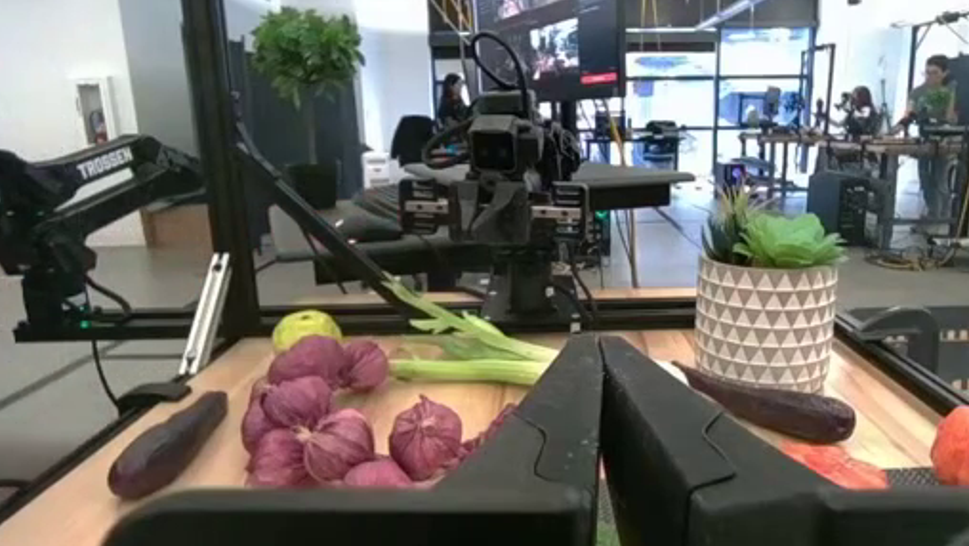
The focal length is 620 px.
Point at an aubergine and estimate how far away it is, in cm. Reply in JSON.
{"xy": [157, 457], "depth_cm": 45.0}
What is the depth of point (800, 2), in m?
5.646
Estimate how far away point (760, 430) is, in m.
0.521
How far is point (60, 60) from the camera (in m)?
4.789
